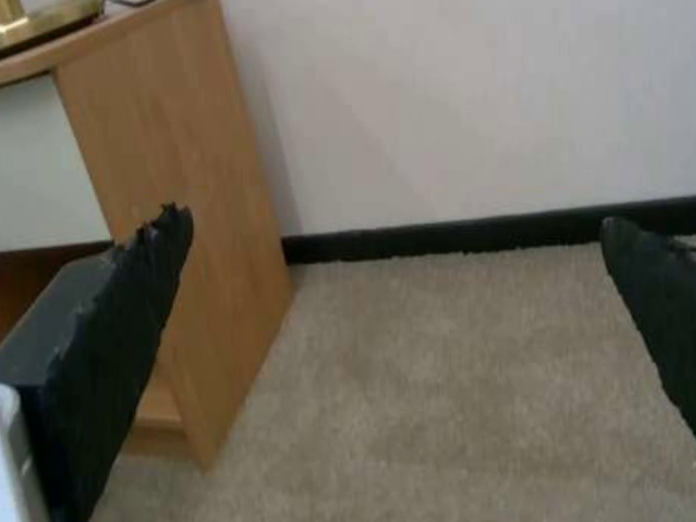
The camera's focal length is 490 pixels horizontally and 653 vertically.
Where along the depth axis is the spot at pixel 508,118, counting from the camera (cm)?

About 74.9 cm.

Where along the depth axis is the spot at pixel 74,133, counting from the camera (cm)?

About 49.8 cm.

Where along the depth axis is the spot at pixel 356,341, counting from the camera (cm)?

About 77.5 cm.

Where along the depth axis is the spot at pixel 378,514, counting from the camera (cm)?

About 56.0 cm.

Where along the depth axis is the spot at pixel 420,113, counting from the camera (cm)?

About 78.7 cm.

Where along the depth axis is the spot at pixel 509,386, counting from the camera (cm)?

About 63.3 cm.

